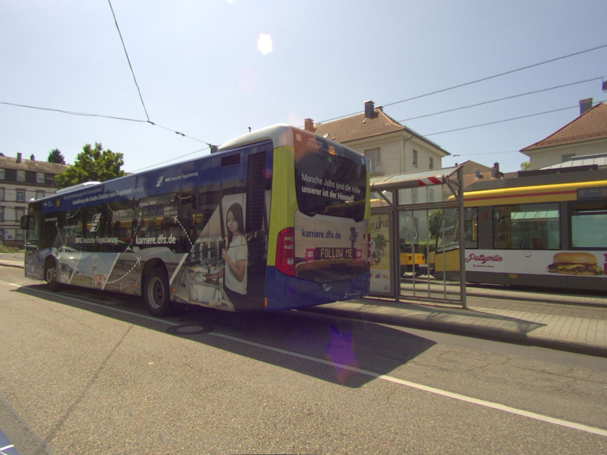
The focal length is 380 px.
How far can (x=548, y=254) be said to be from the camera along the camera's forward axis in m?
10.7

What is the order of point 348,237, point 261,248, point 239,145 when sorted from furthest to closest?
point 348,237
point 239,145
point 261,248

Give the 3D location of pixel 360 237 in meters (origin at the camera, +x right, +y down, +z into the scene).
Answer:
(0.98, 0.17, 6.71)

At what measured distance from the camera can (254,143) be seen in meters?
5.69

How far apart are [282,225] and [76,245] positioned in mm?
9372

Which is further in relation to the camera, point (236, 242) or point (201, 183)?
point (201, 183)

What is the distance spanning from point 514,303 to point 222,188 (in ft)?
24.3

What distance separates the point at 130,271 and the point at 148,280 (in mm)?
675

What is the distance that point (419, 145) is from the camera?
113 feet

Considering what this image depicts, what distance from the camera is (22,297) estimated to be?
9732mm

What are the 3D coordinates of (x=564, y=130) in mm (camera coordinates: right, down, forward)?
(24730, -8978, 37951)

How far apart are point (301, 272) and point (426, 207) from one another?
10.7 feet

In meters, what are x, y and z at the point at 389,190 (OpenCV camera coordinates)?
(1.72, -0.73, 7.78)

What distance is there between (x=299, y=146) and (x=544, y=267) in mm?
8725

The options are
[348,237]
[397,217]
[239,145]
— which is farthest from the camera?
[397,217]

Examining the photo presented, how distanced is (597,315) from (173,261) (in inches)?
323

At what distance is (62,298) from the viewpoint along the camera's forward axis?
9256 millimetres

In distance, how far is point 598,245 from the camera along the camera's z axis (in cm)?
1004

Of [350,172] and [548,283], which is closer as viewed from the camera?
[350,172]

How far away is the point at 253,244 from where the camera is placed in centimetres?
549

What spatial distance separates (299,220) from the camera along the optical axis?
538 centimetres

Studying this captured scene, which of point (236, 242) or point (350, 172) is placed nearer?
point (236, 242)

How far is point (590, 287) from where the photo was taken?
1013 centimetres
